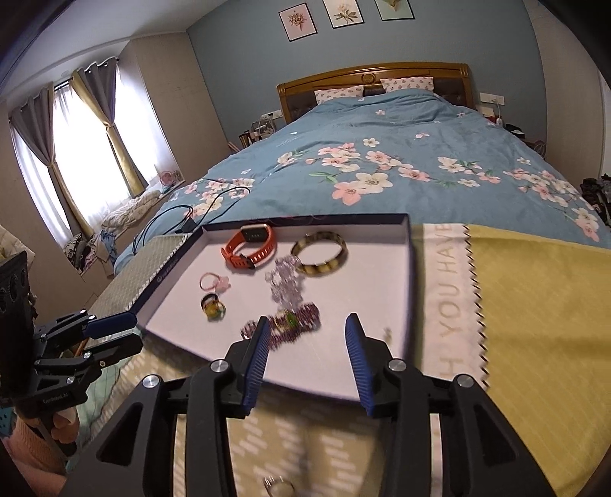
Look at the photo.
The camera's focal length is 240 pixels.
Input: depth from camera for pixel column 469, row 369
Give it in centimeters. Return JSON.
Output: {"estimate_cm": 12.5}
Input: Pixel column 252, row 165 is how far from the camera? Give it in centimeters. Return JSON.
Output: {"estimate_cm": 104.6}
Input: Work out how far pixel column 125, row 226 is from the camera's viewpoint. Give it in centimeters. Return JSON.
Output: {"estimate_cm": 163.4}
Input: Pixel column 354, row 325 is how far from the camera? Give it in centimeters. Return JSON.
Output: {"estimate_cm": 11.2}
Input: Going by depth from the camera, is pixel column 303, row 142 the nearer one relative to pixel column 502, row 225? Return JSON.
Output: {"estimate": false}
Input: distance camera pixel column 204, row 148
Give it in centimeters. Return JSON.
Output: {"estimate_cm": 231.1}
